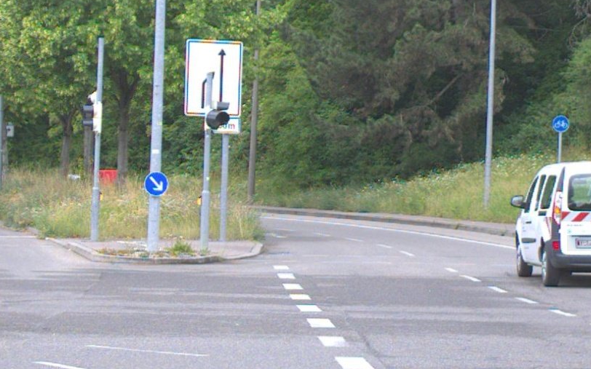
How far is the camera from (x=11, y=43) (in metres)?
71.0

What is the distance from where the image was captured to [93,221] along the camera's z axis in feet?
179

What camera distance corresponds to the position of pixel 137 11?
6158 centimetres

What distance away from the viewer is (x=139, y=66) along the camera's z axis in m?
63.6

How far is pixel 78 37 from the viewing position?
198 ft

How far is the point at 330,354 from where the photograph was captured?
21.2 meters

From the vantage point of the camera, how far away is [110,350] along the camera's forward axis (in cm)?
2137

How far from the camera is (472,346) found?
887 inches

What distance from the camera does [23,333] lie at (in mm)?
23451
